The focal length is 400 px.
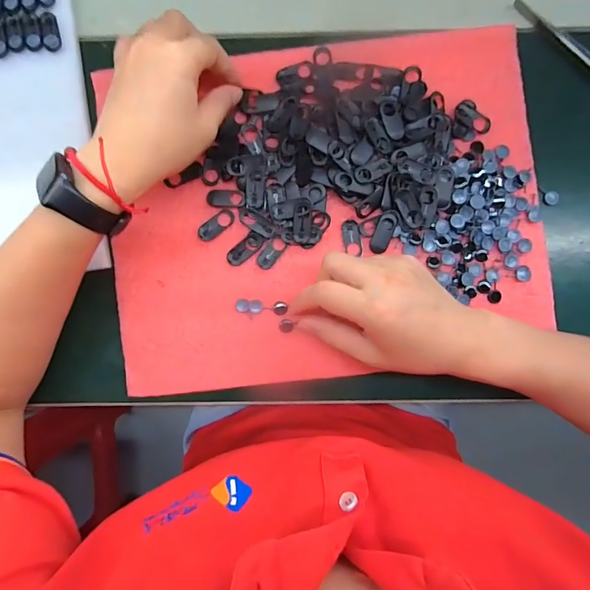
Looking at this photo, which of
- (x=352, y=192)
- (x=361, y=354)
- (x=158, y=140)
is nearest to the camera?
(x=158, y=140)

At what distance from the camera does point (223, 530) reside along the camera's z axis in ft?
0.776

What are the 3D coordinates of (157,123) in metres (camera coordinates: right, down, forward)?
(-0.084, -0.105, 0.242)

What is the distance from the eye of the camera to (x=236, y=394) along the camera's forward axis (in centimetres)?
32.7

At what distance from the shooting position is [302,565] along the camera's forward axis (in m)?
0.194

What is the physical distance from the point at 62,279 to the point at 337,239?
0.203 metres

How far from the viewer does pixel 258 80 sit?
317 millimetres

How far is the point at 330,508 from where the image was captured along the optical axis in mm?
255

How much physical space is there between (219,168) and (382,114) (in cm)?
13.3

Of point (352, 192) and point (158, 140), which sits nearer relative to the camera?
point (158, 140)

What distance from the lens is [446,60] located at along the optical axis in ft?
1.056

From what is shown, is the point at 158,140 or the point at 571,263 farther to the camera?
the point at 571,263

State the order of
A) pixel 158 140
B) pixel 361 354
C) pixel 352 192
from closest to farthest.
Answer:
pixel 158 140, pixel 361 354, pixel 352 192

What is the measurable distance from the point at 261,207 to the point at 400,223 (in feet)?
0.360

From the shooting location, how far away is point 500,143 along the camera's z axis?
0.323 m

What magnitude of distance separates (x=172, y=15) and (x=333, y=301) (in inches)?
8.66

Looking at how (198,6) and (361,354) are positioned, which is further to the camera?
(198,6)

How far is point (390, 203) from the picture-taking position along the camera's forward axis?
31.5cm

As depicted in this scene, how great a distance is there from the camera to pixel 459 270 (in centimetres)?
32.0

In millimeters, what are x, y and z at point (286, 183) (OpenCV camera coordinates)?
(-7, -88, 316)

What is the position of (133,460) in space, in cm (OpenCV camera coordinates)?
(-39.7, 40.3, 99.2)

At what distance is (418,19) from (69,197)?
0.988ft

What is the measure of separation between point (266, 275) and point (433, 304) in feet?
0.417
